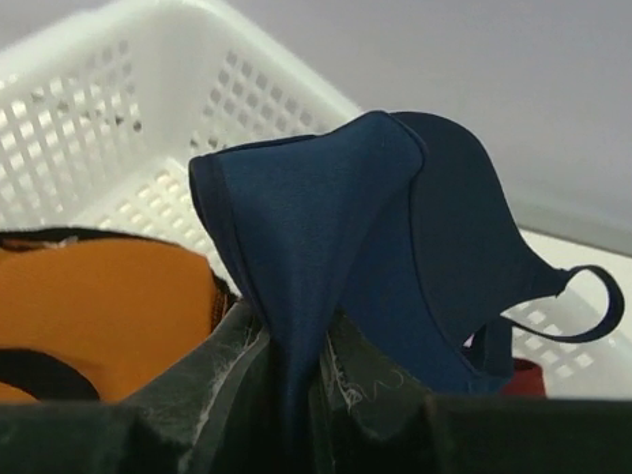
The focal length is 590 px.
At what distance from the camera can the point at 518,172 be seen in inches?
16.72

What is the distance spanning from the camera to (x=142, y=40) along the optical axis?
29.8cm

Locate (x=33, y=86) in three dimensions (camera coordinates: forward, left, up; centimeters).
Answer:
(26.3, 12.9, 6.8)

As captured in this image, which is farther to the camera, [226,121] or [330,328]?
[226,121]

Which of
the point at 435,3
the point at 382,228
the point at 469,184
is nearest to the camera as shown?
the point at 382,228

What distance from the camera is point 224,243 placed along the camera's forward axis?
4.57 inches

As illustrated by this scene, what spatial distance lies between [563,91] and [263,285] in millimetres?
302

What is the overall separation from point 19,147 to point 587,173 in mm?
360

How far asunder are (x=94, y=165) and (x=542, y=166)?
0.296m

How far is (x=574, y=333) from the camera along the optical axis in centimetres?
29.7

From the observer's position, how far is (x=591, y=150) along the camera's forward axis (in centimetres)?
39.4

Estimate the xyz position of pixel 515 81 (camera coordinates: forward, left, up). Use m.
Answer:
(0.347, -0.116, 0.091)

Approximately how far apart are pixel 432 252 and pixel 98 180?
9.06 inches

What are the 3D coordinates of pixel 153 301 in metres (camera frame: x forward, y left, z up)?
(0.267, 0.074, -0.029)

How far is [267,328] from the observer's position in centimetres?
10.7

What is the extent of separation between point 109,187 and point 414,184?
9.18 inches

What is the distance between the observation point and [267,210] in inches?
4.41

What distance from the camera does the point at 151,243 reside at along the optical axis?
0.895 ft

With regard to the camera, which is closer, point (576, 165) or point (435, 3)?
point (435, 3)

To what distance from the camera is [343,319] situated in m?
0.119

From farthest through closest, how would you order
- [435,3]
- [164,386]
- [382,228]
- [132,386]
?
[435,3] → [132,386] → [382,228] → [164,386]

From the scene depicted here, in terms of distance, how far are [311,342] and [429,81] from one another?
284mm

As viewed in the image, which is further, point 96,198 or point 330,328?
point 96,198
